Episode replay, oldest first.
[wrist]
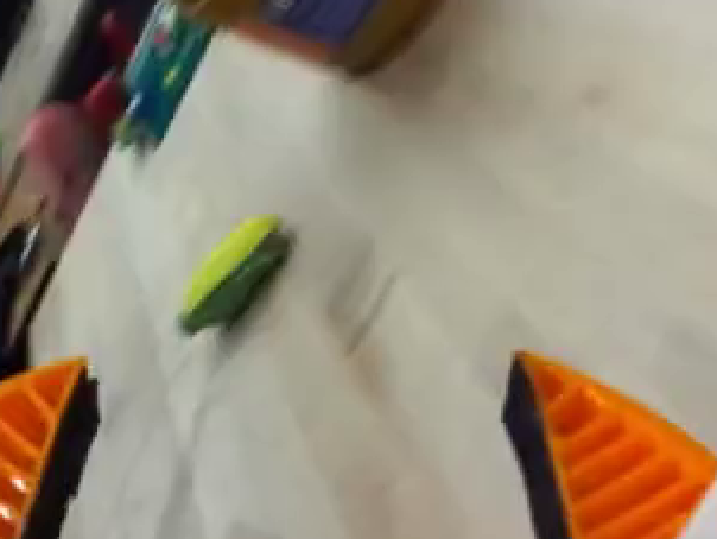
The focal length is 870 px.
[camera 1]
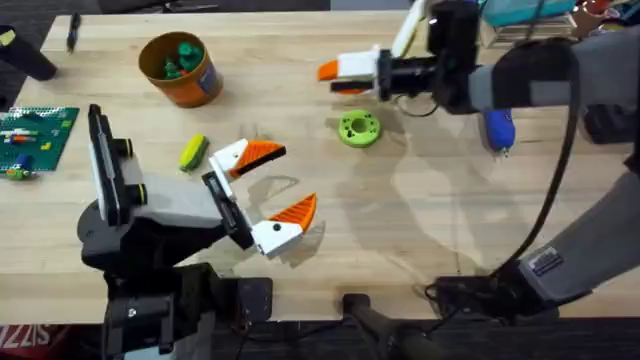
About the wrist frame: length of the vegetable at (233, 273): 8.7 centimetres
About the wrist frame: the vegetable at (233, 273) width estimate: 3.8 centimetres
